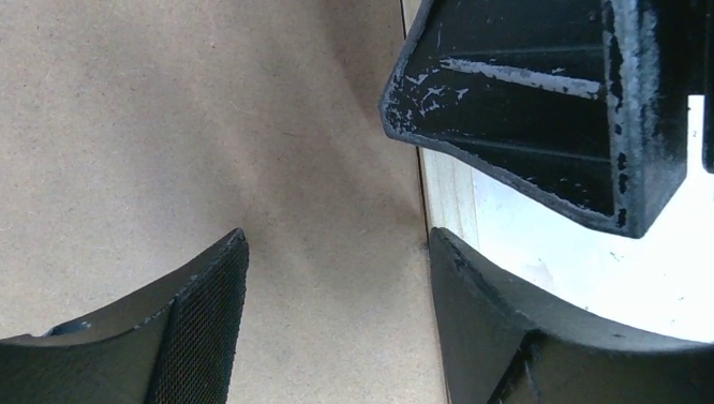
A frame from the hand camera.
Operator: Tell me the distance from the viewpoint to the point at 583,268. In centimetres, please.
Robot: Around 18.0 centimetres.
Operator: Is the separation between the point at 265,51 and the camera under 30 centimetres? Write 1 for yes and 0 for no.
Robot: 1
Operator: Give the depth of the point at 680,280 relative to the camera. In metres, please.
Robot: That's 0.186 metres.
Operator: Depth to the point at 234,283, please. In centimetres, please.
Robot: Looks like 12.6 centimetres.
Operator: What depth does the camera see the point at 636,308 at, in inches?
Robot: Roughly 7.4 inches.
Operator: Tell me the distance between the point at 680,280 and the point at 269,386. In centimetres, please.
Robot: I get 16.3 centimetres.
